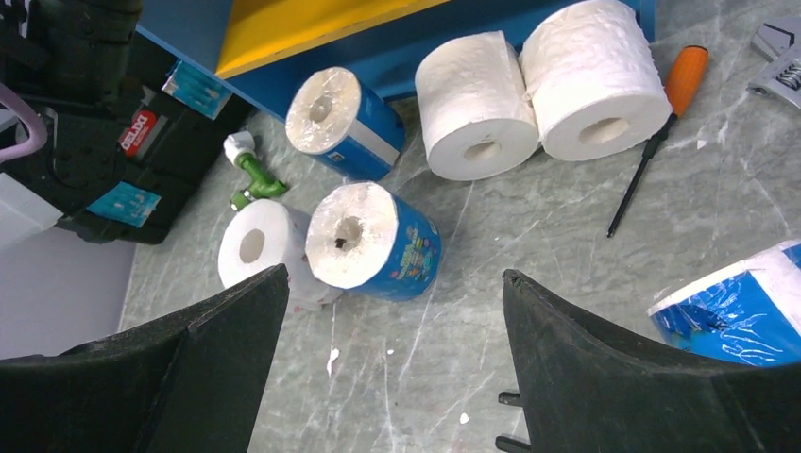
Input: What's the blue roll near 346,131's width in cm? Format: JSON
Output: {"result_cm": 9.8}
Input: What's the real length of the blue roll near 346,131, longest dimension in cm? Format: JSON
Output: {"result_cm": 14.2}
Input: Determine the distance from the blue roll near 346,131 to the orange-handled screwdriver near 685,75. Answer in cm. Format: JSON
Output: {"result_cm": 32.6}
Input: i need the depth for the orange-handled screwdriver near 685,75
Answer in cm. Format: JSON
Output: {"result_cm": 36.1}
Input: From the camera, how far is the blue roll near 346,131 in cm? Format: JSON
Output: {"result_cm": 44.3}
